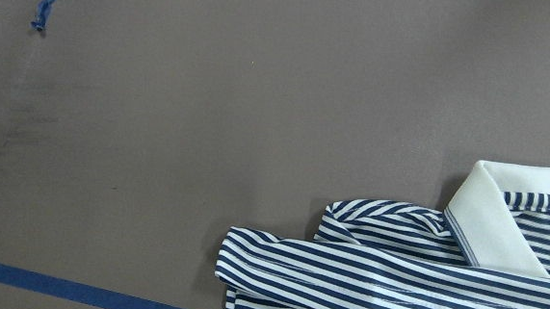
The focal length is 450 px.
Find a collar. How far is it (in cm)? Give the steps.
Pixel: (484, 230)
Endpoints: (497, 163), (497, 269)
Size in the image = 269 − 163 = 106 px
Real size ≈ 6.5 cm
Depth = focal length × real size ÷ size in the image = 450 × 6.5 ÷ 106 = 27.6 cm
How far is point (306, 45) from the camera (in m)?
0.303
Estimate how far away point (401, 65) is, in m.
0.304
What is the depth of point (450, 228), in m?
0.267
